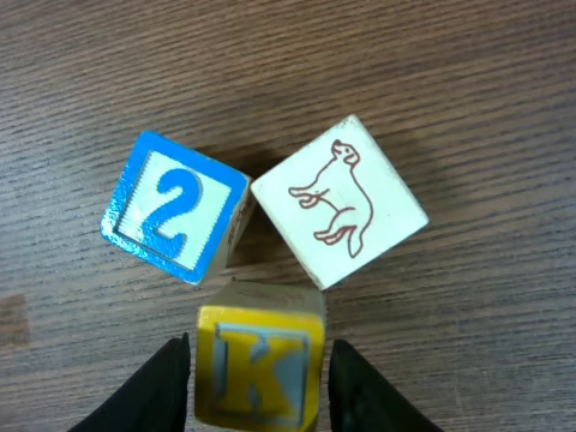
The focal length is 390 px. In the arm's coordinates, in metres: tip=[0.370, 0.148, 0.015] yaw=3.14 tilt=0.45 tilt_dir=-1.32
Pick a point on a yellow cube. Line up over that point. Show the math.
Yellow cube: pixel (261, 319)
Spot straight below the gripper: (258, 357)
Offset right in the picture ~ 0.002 m
Offset up in the picture ~ 0.012 m
Picture right, in the arm's axes = (cos(yaw), sin(yaw)) = (cos(3.14), sin(3.14)) = (-1.000, 0.002)
Picture up, in the arm's axes = (-sin(yaw), cos(yaw)) = (-0.002, -1.000)
Move = offset right * picture right + offset up * picture up = 0.002 * (-1.000, 0.002) + 0.012 * (-0.002, -1.000) = (-0.002, -0.012) m
New position = tip + move = (0.370, 0.148) + (-0.002, -0.012) = (0.368, 0.136) m
Distance to move = sqrt((-0.002)**2 + (-0.012)**2) = 0.012 m
Already lined up (within 0.02 m)? 0.012 < 0.02, so yes
